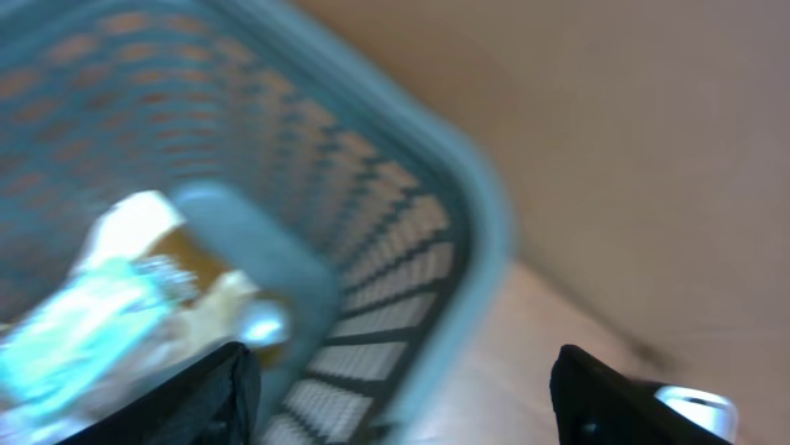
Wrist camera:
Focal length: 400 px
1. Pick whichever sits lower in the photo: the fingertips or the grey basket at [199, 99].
The fingertips.
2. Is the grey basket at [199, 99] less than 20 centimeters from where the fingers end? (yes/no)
No.
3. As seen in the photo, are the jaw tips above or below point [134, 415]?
Above.
